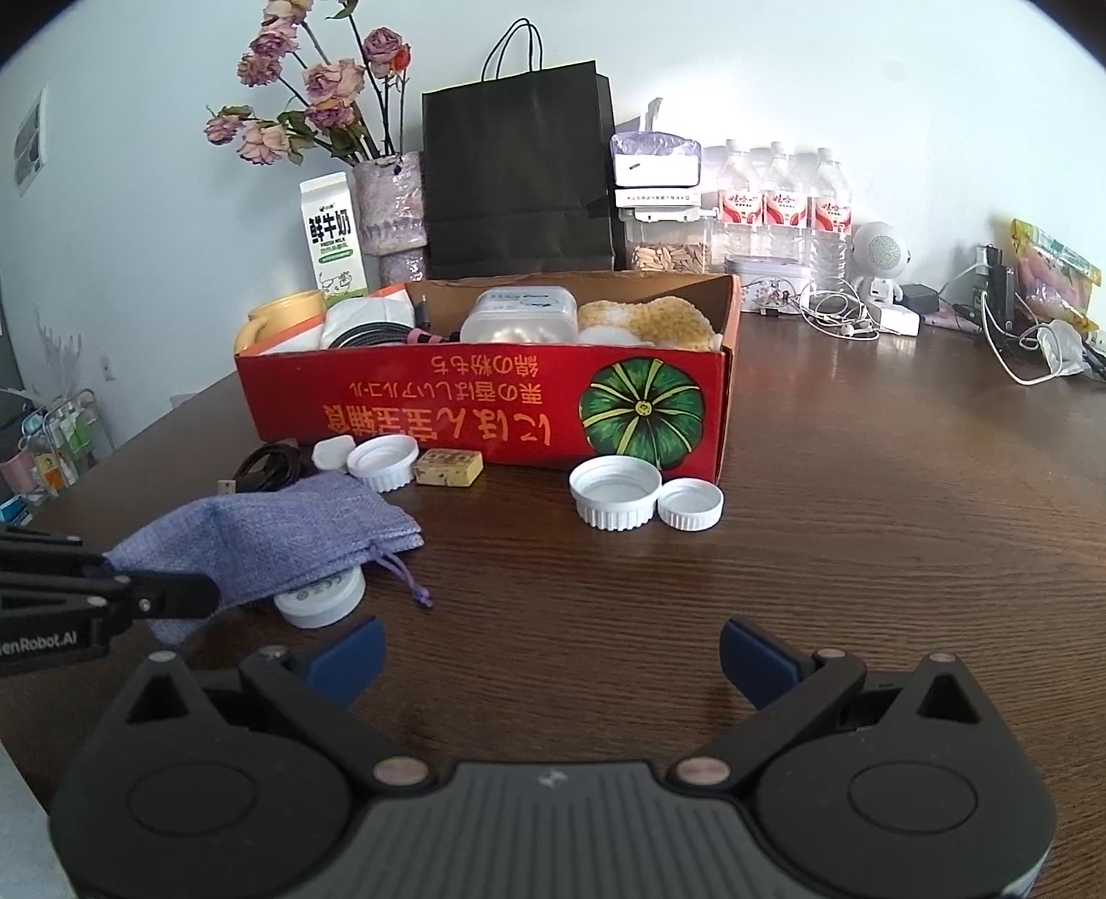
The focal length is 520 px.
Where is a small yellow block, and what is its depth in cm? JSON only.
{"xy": [439, 466], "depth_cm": 26.7}
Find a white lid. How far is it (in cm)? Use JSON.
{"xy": [332, 597], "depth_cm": 18.9}
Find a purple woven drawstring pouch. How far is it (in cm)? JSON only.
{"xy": [259, 544], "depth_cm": 18.4}
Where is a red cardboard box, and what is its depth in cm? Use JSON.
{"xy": [524, 404], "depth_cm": 25.3}
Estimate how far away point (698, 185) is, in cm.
50.1
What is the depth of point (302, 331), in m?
0.367
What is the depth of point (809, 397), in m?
0.338
